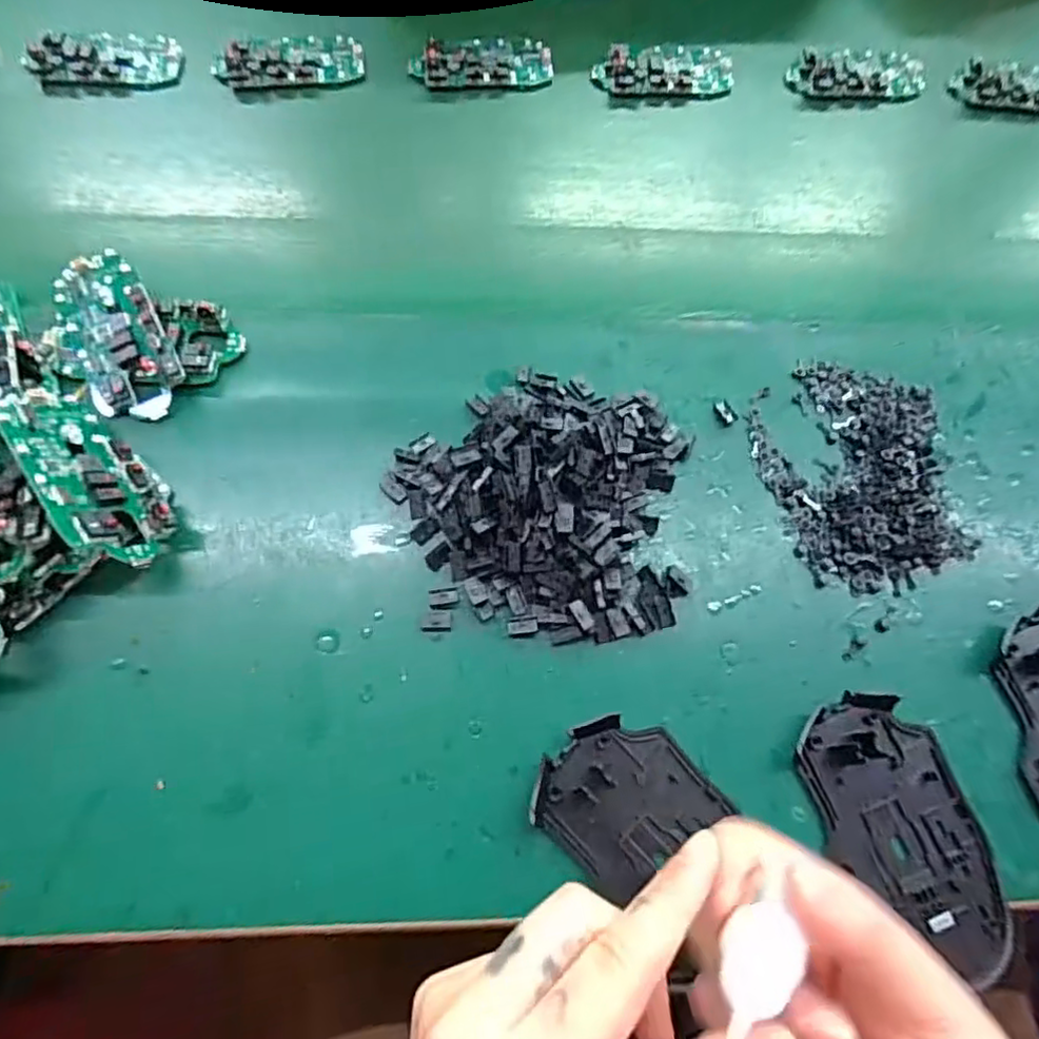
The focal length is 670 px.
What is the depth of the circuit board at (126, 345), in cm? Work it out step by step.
Endpoints: (77, 257), (153, 420)
Real span ≈ 9.4 cm
Span in pixels = √((153 − 77)² + (420 − 257)²) = 180 px
Distance from the camera = focal length × real span / span in pixels = 670 × 9.4 / 180 = 35.0 cm
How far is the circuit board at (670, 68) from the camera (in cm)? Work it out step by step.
Endpoints: (589, 72), (733, 72)
Real span ≈ 10.1 cm
Span in pixels = 733 − 589 = 144 px
Distance from the camera = focal length × real span / span in pixels = 670 × 10.1 / 144 = 47.0 cm
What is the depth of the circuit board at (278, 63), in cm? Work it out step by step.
Endpoints: (211, 68), (365, 59)
Real span ≈ 10.5 cm
Span in pixels = √((365 − 211)² + (68 − 59)²) = 154 px
Distance from the camera = focal length × real span / span in pixels = 670 × 10.5 / 154 = 45.7 cm
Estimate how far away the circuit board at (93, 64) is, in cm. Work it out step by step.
Endpoints: (20, 59), (185, 65)
Real span ≈ 11.0 cm
Span in pixels = √((185 − 20)² + (65 − 59)²) = 165 px
Distance from the camera = focal length × real span / span in pixels = 670 × 11.0 / 165 = 44.7 cm
